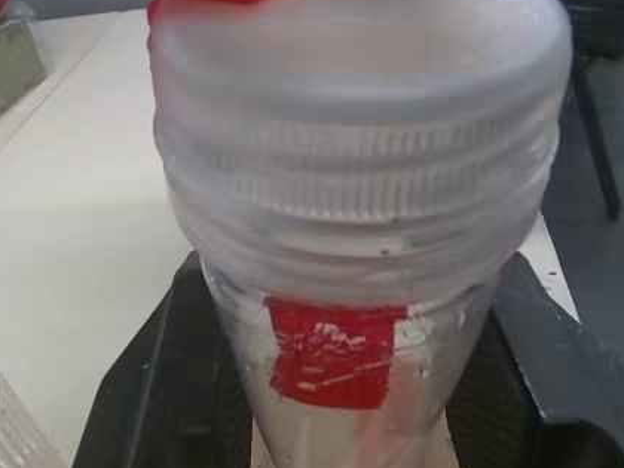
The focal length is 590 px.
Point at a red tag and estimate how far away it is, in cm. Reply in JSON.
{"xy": [336, 348], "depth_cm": 5.6}
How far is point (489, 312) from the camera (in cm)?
6.2
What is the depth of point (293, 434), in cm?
6.6
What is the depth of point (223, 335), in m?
0.062
